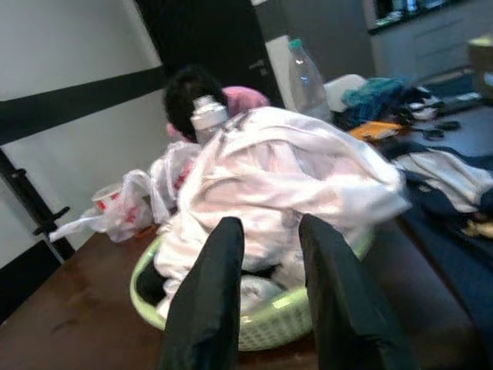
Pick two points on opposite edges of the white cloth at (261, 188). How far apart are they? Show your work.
Real span ≈ 23.5 cm
Endpoints: (175, 215), (376, 152)
Apparent span = sqrt((376 - 175)^2 + (215 - 152)^2) = 211 px
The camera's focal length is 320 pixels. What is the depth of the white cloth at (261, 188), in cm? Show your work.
Distance from the camera = focal length * real span / apparent span = 320 * 23.5 / 211 = 35.6 cm
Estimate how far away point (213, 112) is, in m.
0.58
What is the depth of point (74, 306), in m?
0.57
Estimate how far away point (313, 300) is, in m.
0.08
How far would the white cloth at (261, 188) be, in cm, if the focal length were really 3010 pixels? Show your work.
Distance from the camera = focal length * real span / apparent span = 3010 * 23.5 / 211 = 335.2 cm
